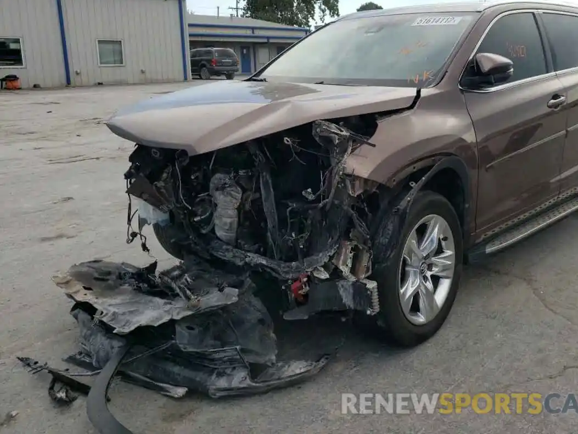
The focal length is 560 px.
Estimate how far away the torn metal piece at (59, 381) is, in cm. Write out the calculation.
Endpoints: (16, 356), (86, 395)
Physical size ≈ 39.2 cm
Size in pixels = √((86 - 16)² + (395 - 356)²) = 80 px
Distance from the camera = focal length × physical size / size in pixels = 560 × 39.2 / 80 = 274.4 cm
